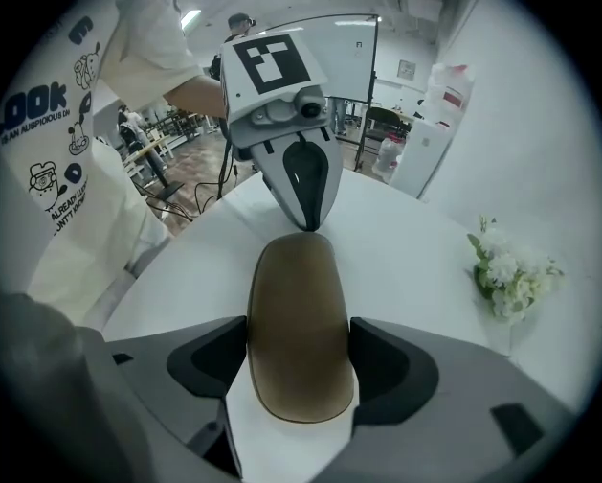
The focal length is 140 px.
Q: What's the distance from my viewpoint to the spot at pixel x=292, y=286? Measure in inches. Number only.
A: 3.5
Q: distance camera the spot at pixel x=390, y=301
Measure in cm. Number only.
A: 14.6
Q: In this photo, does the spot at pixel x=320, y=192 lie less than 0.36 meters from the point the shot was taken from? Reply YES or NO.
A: YES.
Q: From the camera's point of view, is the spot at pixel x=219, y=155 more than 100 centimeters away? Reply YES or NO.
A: YES.
